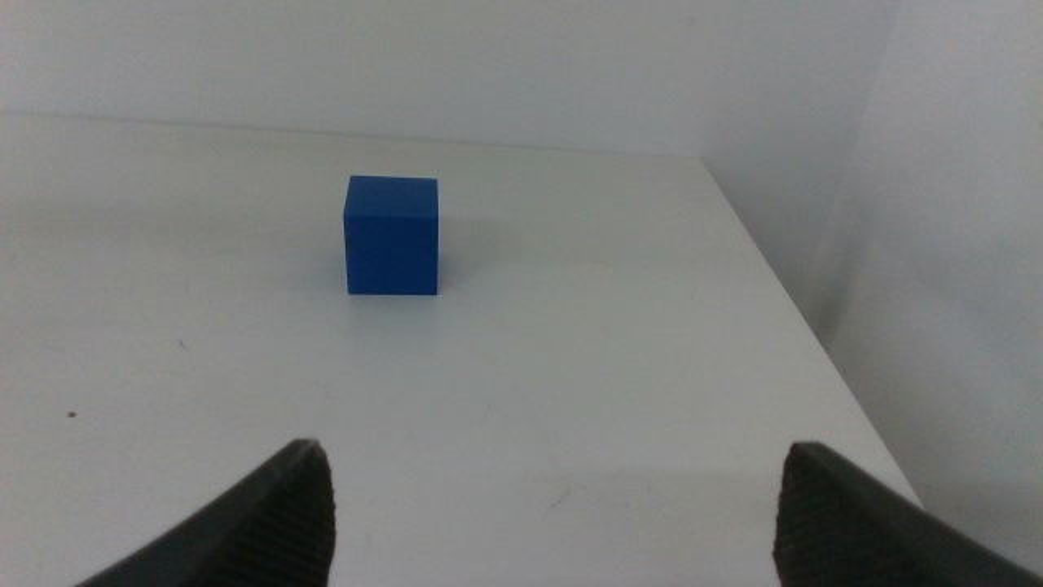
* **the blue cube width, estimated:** 50 mm
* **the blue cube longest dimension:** 74 mm
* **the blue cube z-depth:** 421 mm
